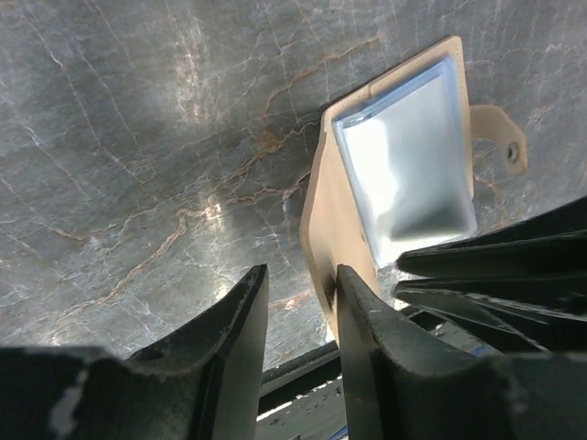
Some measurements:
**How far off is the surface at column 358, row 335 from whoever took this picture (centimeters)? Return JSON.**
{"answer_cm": 8.7}

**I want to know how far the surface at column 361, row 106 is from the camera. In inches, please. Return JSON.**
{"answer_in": 7.2}

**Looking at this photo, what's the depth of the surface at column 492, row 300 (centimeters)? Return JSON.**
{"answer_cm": 17.2}

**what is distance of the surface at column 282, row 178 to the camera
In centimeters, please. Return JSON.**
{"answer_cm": 18.4}

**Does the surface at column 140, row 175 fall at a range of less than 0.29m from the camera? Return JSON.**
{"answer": true}

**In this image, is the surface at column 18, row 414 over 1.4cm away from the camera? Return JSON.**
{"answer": true}

